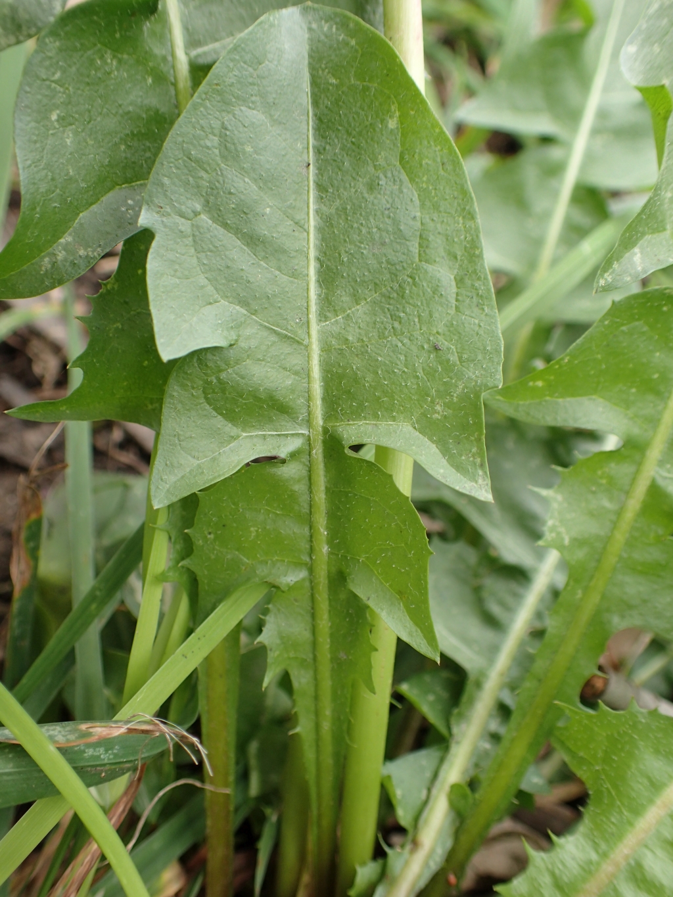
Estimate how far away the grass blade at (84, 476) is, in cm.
19.9
